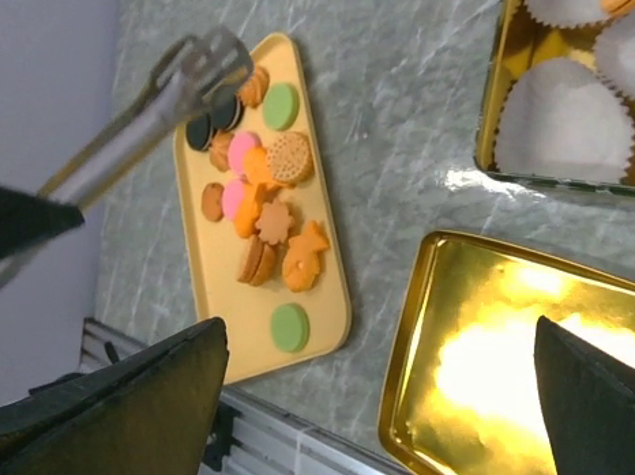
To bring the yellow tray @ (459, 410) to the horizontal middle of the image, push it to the left.
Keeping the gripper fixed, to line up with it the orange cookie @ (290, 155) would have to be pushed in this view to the right.
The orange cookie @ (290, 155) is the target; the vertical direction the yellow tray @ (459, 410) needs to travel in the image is up.
